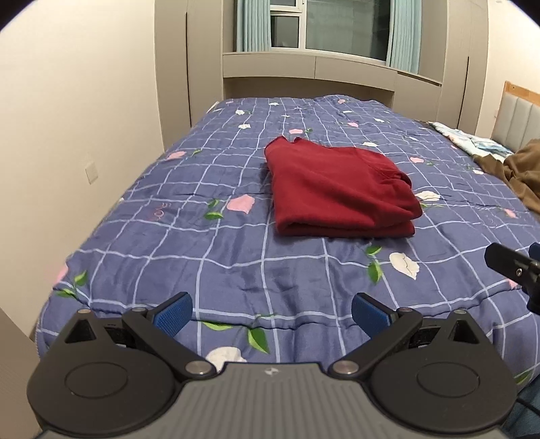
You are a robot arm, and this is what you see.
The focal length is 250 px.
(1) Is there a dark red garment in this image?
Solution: Yes
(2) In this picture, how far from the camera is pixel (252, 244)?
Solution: 29.0 centimetres
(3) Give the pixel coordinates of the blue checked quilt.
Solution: (203, 243)
